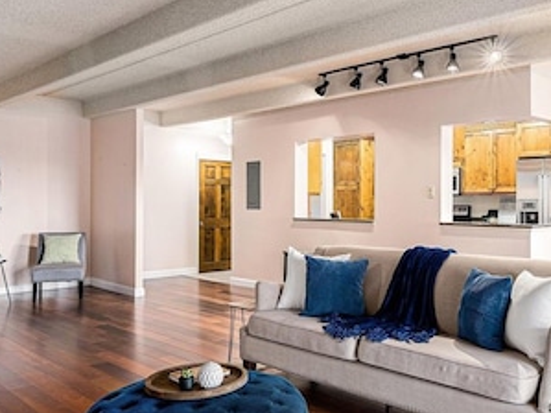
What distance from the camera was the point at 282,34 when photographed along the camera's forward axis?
5.03 m

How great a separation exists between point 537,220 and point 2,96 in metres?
6.72

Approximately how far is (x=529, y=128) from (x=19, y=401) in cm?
624

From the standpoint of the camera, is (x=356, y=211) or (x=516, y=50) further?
(x=356, y=211)

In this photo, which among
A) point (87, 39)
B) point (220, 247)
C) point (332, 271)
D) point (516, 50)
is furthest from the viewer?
point (220, 247)

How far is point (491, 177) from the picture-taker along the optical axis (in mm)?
7684

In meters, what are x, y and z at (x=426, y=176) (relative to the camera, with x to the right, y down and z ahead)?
(1.62, -0.32, 6.03)

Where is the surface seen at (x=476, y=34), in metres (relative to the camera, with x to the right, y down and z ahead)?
(1.70, -1.46, 4.72)

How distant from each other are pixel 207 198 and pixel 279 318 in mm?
6558

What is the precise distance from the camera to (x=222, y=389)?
2382 millimetres

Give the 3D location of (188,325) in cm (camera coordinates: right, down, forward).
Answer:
(-82, 118, 597)

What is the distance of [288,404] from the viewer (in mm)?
2325

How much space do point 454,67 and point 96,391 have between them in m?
3.82

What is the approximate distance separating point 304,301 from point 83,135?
242 inches

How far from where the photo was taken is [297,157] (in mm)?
7624

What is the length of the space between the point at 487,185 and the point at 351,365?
5.27 meters

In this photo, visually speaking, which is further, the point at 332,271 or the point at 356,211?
the point at 356,211

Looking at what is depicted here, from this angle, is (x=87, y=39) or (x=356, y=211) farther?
(x=356, y=211)

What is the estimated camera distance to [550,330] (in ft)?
8.22

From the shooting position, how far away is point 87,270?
9.17 metres

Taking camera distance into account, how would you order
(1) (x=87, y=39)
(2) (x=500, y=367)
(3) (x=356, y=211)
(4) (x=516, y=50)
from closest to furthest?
(2) (x=500, y=367), (4) (x=516, y=50), (1) (x=87, y=39), (3) (x=356, y=211)

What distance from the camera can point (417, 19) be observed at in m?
4.04

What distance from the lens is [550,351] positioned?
7.99 ft
